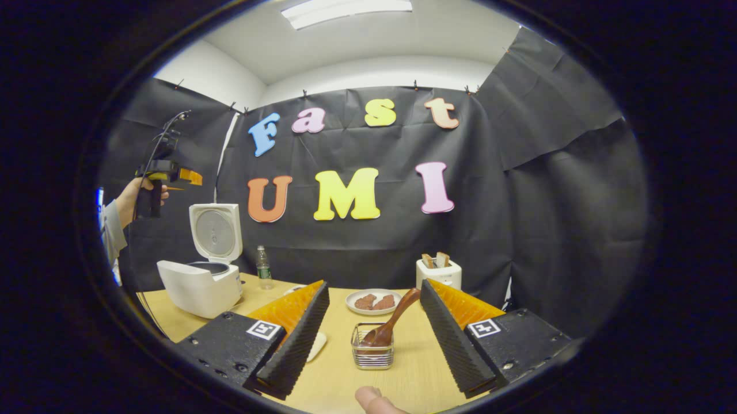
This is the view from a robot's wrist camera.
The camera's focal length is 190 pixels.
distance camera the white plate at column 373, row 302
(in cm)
59.9cm

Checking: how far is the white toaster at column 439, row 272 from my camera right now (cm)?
48.1cm

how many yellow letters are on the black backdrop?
two

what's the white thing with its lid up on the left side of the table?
it's a white rice cooker with its lid open.

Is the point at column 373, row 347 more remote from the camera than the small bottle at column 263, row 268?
no

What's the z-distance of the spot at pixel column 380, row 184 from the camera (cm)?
96.9cm

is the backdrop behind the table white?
no, it's black

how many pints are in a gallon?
8 pints

